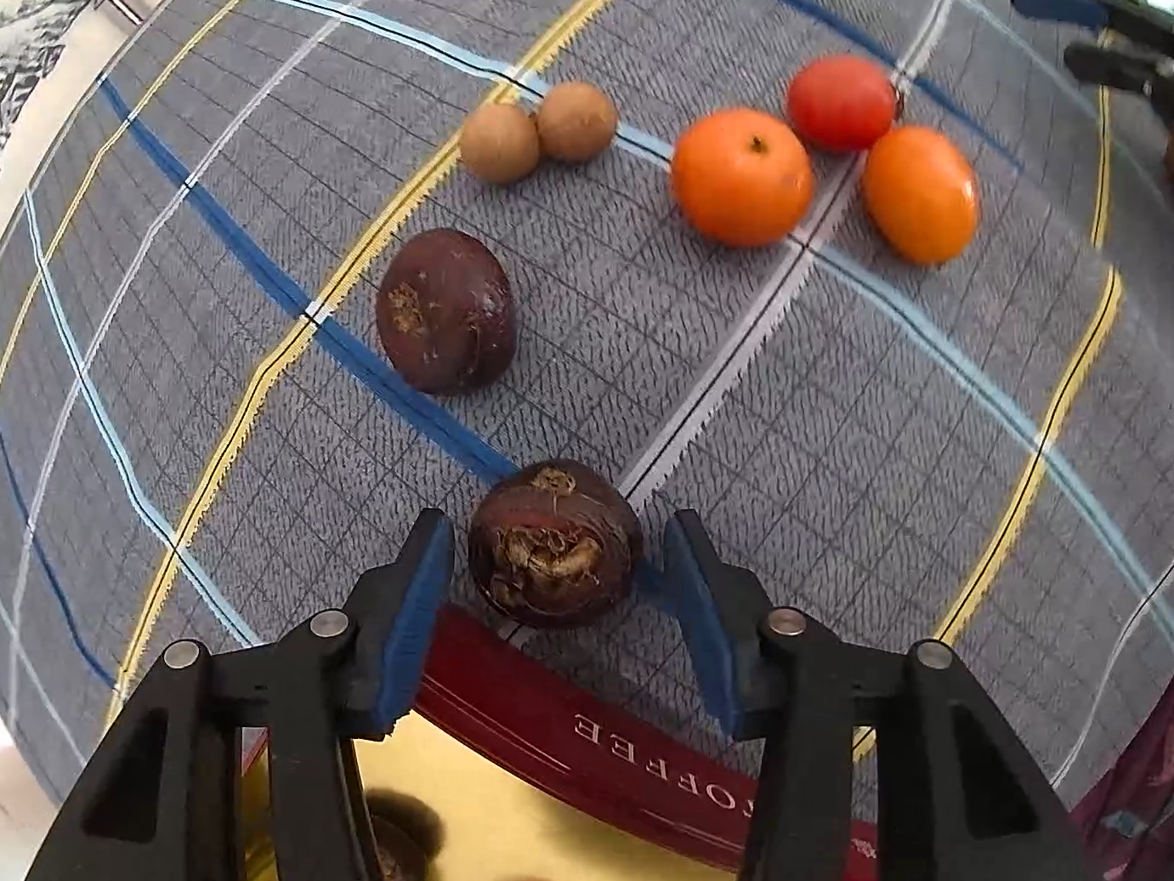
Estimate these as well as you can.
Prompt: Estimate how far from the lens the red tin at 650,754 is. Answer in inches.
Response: Depth: 4.2 inches.

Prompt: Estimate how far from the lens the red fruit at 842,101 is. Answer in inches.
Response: Depth: 4.6 inches.

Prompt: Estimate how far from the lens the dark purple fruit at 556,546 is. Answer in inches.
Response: Depth: 4.3 inches.

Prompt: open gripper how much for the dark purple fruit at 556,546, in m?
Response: About 0.039 metres across.

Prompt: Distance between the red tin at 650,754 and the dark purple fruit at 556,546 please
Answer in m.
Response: I'd say 0.062 metres.

